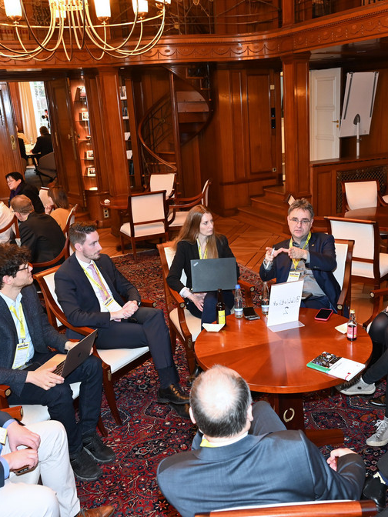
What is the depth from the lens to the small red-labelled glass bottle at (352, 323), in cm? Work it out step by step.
Edge pixels: (353, 310), (350, 340)
Actual size parallel to the image plane: about 18.3 cm
Apparent size = sqrt((353 - 350)^2 + (340 - 310)^2) = 30 px
Focal length: about 500 px
Distance from the camera = focal length * actual size / apparent size = 500 * 18.3 / 30 = 305.0 cm
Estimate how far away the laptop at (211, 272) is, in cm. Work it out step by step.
Edge pixels: (190, 275), (237, 275)
Actual size parallel to the image plane: about 32.3 cm
Apparent size = 237 - 190 = 47 px
Distance from the camera = focal length * actual size / apparent size = 500 * 32.3 / 47 = 343.6 cm
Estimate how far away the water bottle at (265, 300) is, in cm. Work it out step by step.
Edge pixels: (265, 281), (264, 314)
Actual size parallel to the image plane: about 23.9 cm
Apparent size = sqrt((265 - 264)^2 + (314 - 281)^2) = 33 px
Distance from the camera = focal length * actual size / apparent size = 500 * 23.9 / 33 = 362.1 cm
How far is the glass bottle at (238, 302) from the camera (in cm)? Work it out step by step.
Edge pixels: (238, 284), (238, 318)
Actual size parallel to the image plane: about 22.8 cm
Apparent size = 318 - 284 = 34 px
Distance from the camera = focal length * actual size / apparent size = 500 * 22.8 / 34 = 335.3 cm
